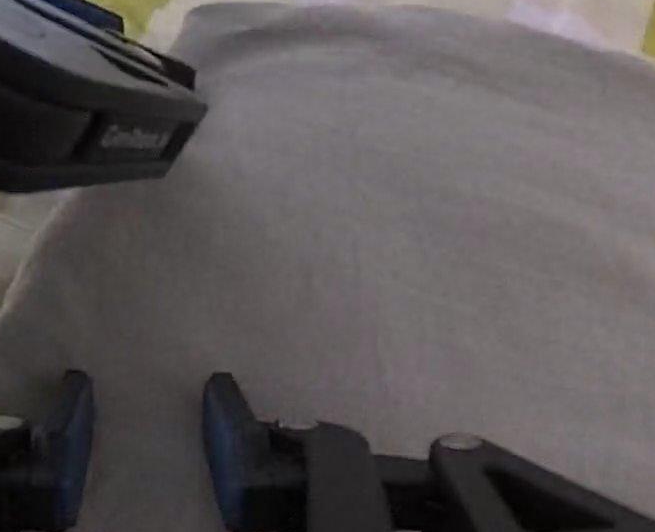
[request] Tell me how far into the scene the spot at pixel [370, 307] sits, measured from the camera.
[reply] 0.160 m
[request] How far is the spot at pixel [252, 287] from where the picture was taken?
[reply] 0.160 m
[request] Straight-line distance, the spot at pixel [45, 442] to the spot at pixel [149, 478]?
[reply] 0.049 m
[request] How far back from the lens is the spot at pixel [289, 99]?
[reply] 0.204 m
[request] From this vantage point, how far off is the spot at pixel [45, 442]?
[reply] 0.096 m
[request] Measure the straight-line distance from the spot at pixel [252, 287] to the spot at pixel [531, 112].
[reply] 0.096 m
